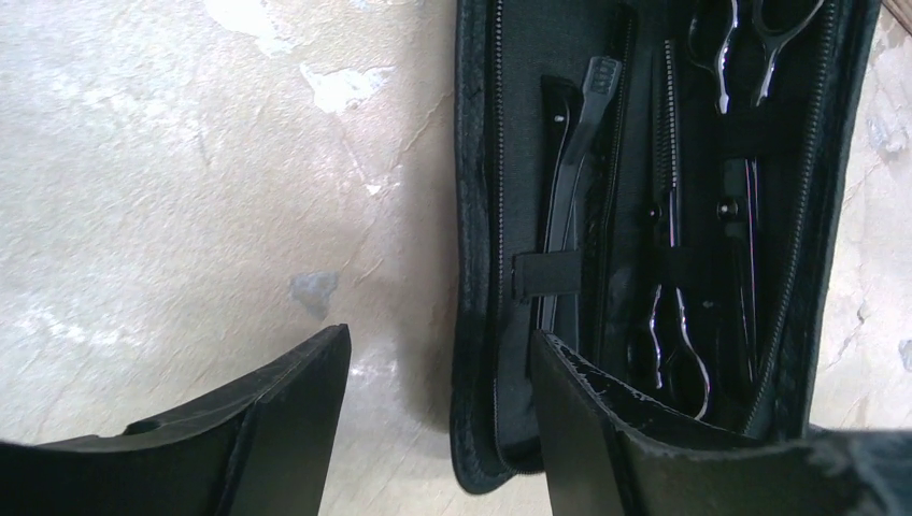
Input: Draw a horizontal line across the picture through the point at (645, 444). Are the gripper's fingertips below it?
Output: no
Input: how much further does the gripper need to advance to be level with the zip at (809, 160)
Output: 1.1 inches
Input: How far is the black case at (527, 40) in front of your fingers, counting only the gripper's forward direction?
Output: 3.2 inches
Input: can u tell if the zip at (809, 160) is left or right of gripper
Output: right
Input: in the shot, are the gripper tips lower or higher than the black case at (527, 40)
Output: lower
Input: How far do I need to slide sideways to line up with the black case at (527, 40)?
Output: right: 1.2 inches
